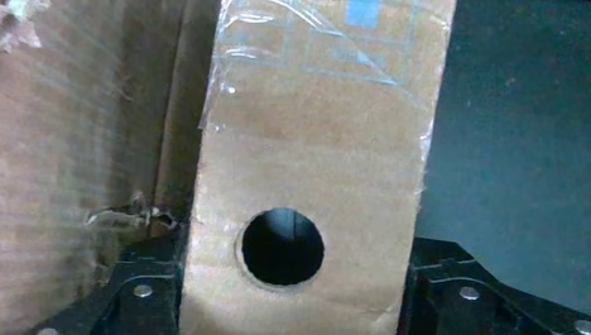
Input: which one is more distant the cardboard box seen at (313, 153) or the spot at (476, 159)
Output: the spot at (476, 159)
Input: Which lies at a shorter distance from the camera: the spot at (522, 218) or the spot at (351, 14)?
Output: the spot at (351, 14)
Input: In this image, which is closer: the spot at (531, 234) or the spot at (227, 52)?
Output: the spot at (227, 52)
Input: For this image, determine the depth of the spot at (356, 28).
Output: around 13.0 centimetres
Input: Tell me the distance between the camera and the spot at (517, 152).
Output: around 33.5 centimetres
